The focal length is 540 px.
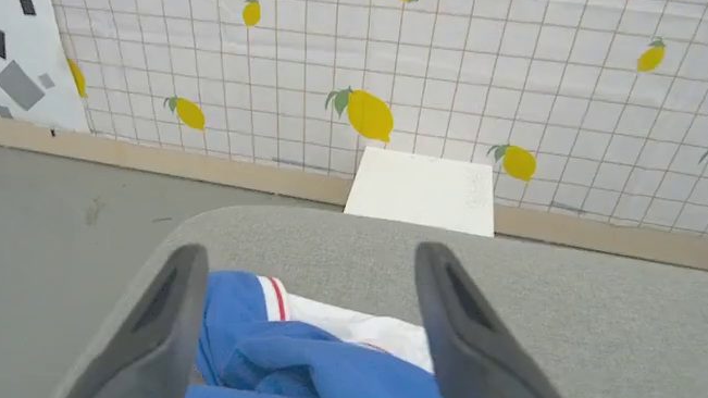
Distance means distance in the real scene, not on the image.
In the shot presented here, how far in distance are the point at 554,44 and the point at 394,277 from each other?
1.723 feet

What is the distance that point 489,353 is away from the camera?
0.274ft

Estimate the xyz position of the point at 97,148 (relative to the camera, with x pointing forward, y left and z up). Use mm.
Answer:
(1012, 508, 102)

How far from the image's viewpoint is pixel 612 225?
0.91 m

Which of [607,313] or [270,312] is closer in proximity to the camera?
[270,312]

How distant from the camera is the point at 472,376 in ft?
0.28

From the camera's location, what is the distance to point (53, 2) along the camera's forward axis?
0.85 metres

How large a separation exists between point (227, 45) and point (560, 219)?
0.61 m

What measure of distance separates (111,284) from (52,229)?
0.621ft

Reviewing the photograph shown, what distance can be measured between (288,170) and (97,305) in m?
0.40

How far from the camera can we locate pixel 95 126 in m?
0.98

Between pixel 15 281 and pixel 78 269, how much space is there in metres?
0.10

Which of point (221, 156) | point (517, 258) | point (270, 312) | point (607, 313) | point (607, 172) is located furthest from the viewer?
point (221, 156)

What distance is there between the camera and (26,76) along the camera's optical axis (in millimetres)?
940

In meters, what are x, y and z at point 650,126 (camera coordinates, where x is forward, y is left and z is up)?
(0.809, -0.415, 0.101)

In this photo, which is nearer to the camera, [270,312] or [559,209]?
[270,312]

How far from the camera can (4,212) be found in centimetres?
90.7

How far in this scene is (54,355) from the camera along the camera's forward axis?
0.69 meters

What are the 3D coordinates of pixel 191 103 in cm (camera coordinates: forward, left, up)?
(91.8, 28.4, 16.8)

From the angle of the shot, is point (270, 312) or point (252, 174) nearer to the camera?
point (270, 312)

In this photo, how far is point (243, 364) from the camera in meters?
0.24

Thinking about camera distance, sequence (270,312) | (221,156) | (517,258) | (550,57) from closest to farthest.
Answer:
(270,312)
(517,258)
(550,57)
(221,156)

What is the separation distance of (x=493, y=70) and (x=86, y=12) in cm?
65.1
